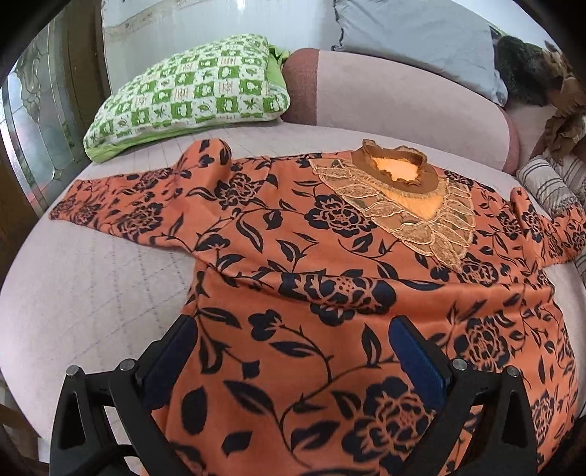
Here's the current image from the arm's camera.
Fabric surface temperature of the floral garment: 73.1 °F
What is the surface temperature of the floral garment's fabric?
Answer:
73.1 °F
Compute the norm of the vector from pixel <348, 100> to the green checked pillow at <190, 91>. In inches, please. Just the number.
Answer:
15.1
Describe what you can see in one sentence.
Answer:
An orange garment with a black floral pattern and a lacy neckline is spread out on a pale padded surface with pillows behind it, and two dark gripper fingers reach in from the bottom.
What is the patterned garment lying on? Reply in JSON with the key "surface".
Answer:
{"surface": "pale upholstered seat or mattress"}
